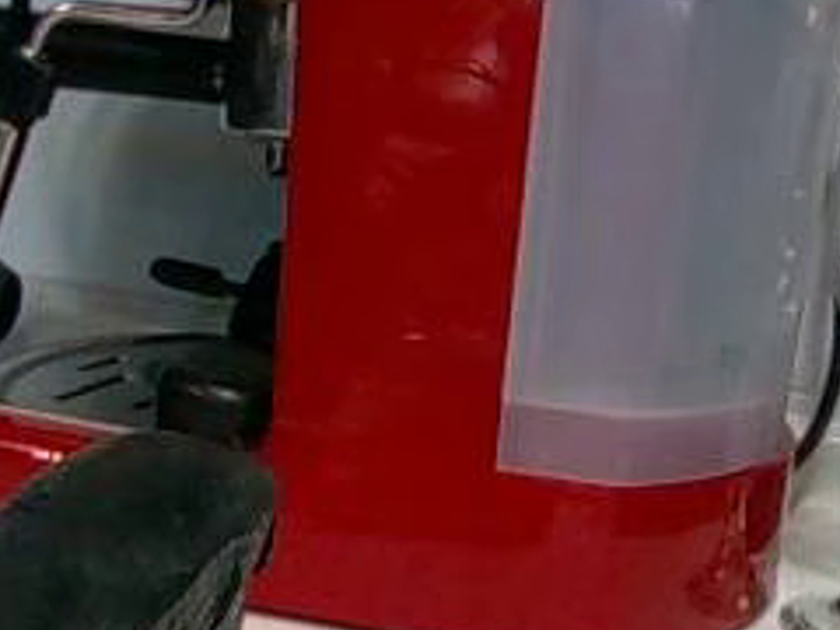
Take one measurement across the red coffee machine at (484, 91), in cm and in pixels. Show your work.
Real size ≈ 23.2 cm
Edge pixels: (48, 11), (826, 154)
Size in pixels = √((826 - 48)² + (154 - 11)²) = 791 px
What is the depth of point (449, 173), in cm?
37.0
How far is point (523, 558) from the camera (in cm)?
38.3
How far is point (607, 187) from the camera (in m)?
0.368
